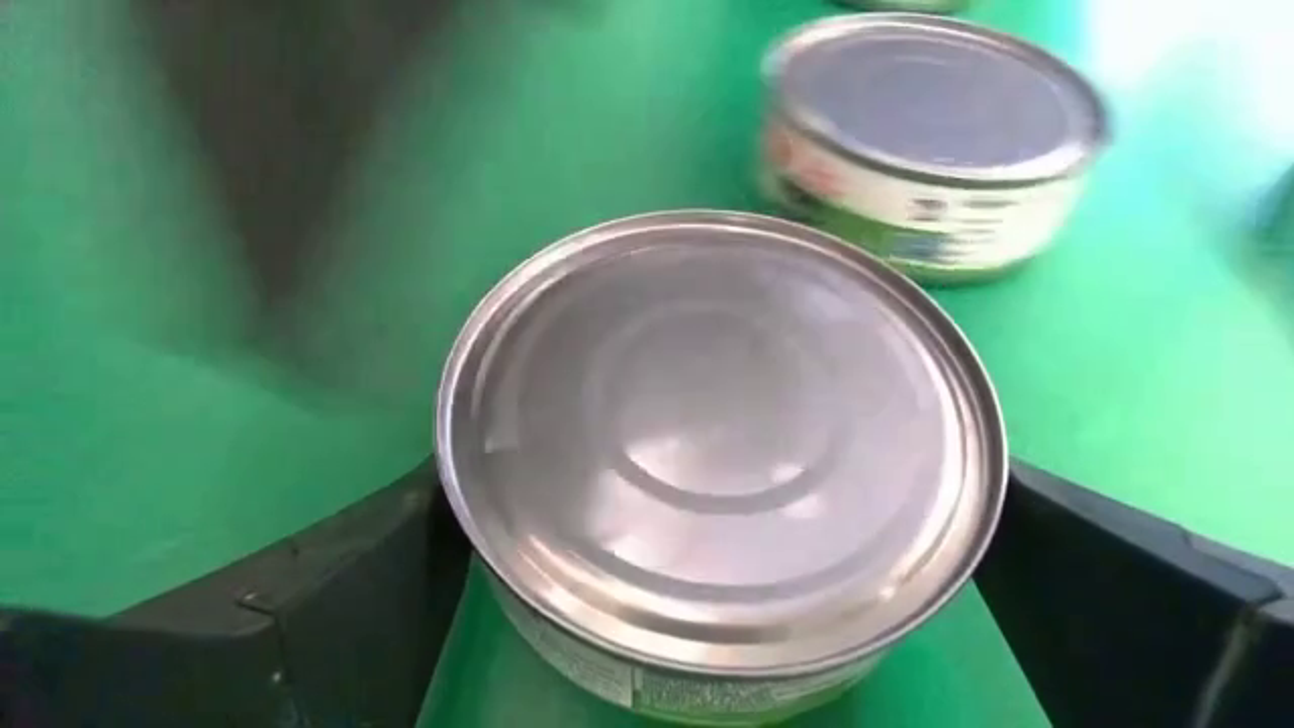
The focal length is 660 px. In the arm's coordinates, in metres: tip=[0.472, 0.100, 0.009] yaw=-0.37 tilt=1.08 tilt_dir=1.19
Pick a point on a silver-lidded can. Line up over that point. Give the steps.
Silver-lidded can: at (722, 437)
Spot straight below the gripper: (716, 478)
Offset right in the picture ~ -0.001 m
Offset up in the picture ~ -0.004 m
Picture right, in the arm's axes = (cos(yaw), sin(yaw)) = (cos(-0.37), sin(-0.37)) = (0.932, -0.362)
Picture up, in the arm's axes = (-sin(yaw), cos(yaw)) = (0.362, 0.932)
Move = offset right * picture right + offset up * picture up = -0.001 * (0.932, -0.362) + (-0.004) * (0.362, 0.932) = (-0.002, -0.003) m
Target = tip + move = (0.472, 0.100) + (-0.002, -0.003) = (0.470, 0.097) m
Length of the move = sqrt((-0.002)**2 + (-0.003)**2) = 0.004 m
Lined up before moving (within 0.02 m)? 0.004 < 0.02, so yes
